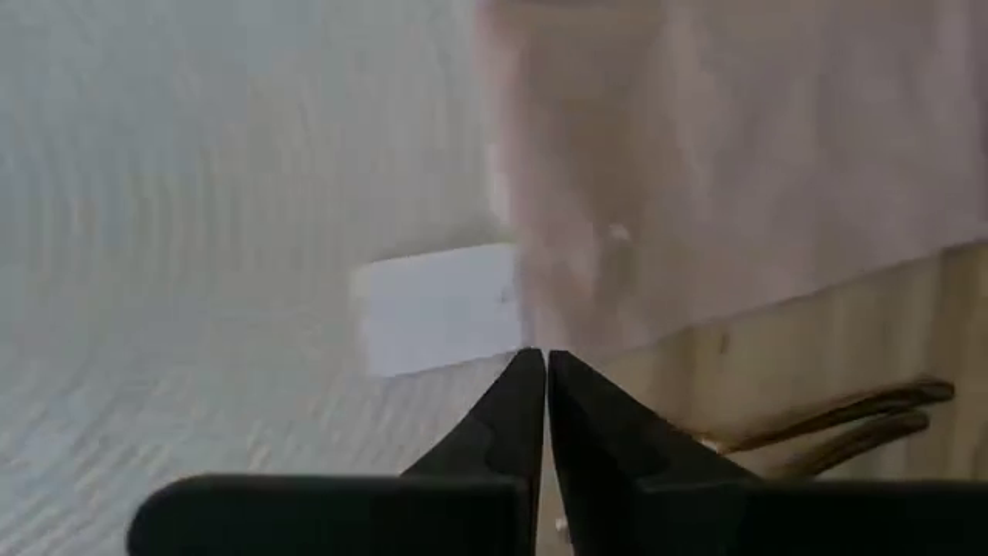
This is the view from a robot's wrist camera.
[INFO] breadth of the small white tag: 51 millimetres
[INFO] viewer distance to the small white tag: 160 millimetres
